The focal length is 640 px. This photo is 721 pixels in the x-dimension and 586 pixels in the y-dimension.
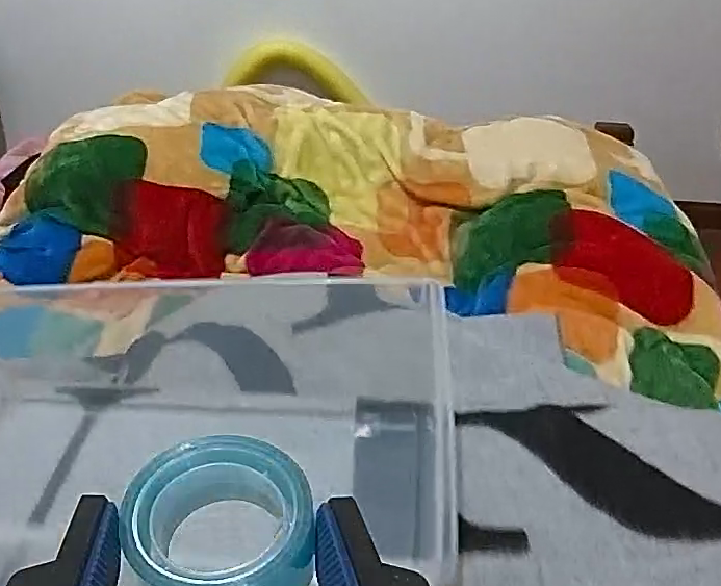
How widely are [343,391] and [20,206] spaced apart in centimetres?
61.5

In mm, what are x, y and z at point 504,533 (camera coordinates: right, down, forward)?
(62, 95, 248)

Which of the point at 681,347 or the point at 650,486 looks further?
the point at 681,347

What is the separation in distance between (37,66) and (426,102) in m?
1.116

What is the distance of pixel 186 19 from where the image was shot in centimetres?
158.6

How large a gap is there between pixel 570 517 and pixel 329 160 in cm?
65.7

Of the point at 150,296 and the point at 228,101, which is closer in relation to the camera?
the point at 150,296

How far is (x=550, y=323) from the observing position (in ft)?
1.748

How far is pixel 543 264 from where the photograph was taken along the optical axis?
638mm

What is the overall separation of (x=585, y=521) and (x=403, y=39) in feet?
5.095

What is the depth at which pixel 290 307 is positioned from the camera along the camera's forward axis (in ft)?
0.966

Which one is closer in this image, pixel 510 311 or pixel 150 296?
pixel 150 296

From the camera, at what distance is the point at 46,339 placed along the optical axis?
31.1 centimetres

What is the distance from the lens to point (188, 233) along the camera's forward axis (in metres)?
0.738

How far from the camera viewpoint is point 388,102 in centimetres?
170.2

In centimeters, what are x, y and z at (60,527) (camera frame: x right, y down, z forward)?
(-13.1, 10.5, 25.0)

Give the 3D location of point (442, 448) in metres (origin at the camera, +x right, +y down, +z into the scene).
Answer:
(0.026, 0.047, 0.194)

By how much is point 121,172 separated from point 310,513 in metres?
0.691

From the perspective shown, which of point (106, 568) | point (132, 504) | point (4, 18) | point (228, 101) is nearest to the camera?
point (106, 568)

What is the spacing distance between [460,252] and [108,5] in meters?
1.353

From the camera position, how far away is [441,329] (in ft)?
0.826

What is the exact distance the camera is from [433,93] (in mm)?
1681

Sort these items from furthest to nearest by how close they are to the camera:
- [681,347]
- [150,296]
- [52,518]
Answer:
[681,347], [150,296], [52,518]
